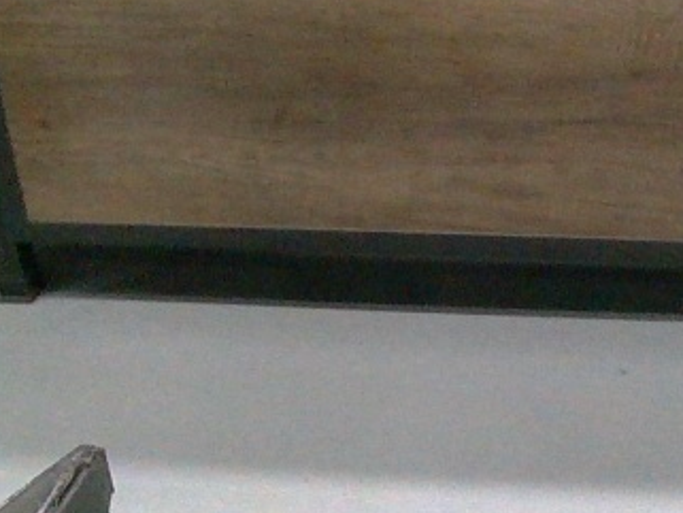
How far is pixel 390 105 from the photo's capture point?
36.42 inches

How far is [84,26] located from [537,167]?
51.2cm

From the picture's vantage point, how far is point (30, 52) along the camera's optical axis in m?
0.95

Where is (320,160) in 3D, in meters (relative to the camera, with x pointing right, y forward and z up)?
(-0.023, 0.970, 0.108)

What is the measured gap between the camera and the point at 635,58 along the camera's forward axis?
865 millimetres

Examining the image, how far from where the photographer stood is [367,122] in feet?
3.08

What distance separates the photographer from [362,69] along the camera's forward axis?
0.91 metres

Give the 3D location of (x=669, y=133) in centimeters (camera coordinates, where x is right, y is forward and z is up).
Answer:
(35.6, 90.2, 13.4)

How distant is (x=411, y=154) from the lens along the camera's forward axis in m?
0.95

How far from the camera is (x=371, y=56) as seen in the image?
2.953 feet

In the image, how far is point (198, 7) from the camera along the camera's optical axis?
899 millimetres

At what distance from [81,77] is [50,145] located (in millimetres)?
101

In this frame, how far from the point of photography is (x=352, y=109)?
36.70 inches

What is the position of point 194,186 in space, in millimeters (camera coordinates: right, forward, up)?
(-171, 1013, 82)
